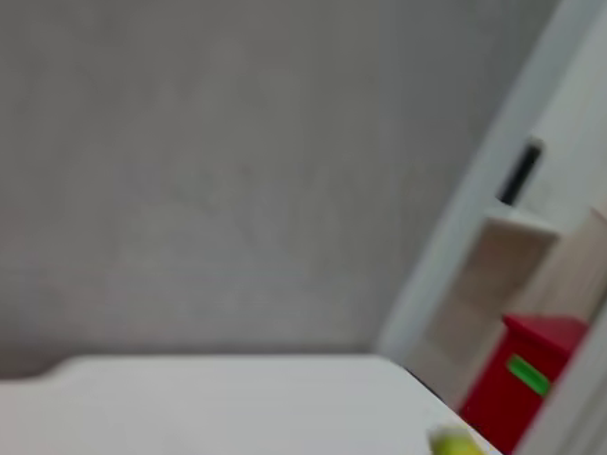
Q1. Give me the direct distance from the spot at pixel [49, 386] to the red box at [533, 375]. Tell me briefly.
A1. Straight-line distance, the spot at pixel [49, 386] to the red box at [533, 375]: 116.8 cm.

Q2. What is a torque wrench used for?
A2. It is used to tighten a bolt or nut to a set torque.

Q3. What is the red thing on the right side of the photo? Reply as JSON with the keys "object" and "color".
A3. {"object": "box-like container", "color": "red"}

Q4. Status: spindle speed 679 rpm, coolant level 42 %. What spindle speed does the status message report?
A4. 679 rpm

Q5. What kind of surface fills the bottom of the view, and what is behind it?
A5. A plain white surface like a tabletop, with a grey wall behind it.

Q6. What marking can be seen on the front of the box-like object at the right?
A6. It has a small bright green rectangular patch on it.

